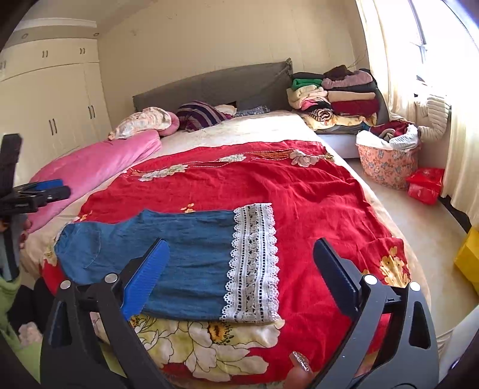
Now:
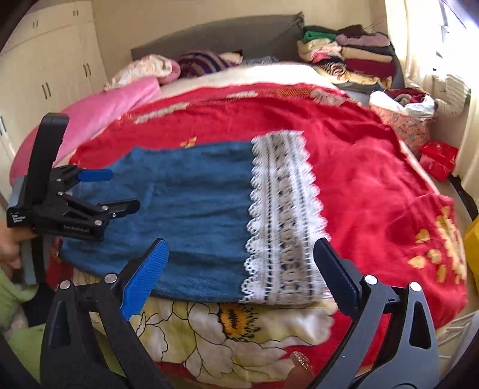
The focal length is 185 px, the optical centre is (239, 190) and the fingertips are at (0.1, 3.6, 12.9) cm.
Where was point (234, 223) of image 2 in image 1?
[218, 272]
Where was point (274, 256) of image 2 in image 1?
[242, 292]
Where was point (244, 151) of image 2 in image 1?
[228, 219]
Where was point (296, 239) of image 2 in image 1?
[255, 281]
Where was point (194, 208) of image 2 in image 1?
[191, 261]
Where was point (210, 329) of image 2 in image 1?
[203, 337]
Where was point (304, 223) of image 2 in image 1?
[262, 271]
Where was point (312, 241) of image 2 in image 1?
[264, 281]
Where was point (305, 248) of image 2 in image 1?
[259, 286]
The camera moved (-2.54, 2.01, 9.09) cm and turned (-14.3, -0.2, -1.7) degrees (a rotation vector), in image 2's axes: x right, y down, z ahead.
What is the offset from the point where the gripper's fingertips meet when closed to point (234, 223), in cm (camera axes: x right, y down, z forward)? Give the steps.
Match in image 1: (218, 272)
Lens distortion: too large to triangulate
Depth ≈ 16.8 cm
Right of the camera = (x - centre x) * depth / focal length = (234 - 239) * 16.8 / 185 = -0.5 cm
Down from the camera = (y - centre y) * depth / focal length = (223 - 190) * 16.8 / 185 = 3.0 cm
From the fingertips = (right, down, depth) - fingertips = (-0.5, 3.0, 16.8) - (0.1, 3.6, 12.9) = (-0.6, -0.6, 3.9) cm
Is that point where the fingertips would close? no
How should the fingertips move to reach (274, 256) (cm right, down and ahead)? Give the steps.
Match in image 1: (242, 292)
Lens distortion: large, but it mostly cancels out here
Corrected for the turn = (242, 292) rotated by (14.3, 0.2, 1.7) degrees = (240, 238)
Disparity in x = 240 - 274 = -34 px
Pixels from centre = 240 - 239 = 1 px
Depth = (focal length * move right - pixels from centre * move ahead) / disparity = (185 * (-2.54) - 1 * 9.09) / (-34) = (-469.9 - 9.09) / (-34) = -478.99 / (-34) = 14.1 cm
Right of the camera ≈ 2.9 cm
Down from the camera ≈ 5.3 cm
From the fingertips = (right, down, depth) - fingertips = (2.9, 5.3, 14.1) - (0.1, 3.6, 12.9) = (2.8, 1.7, 1.2) cm
Is that point where the fingertips would close? no
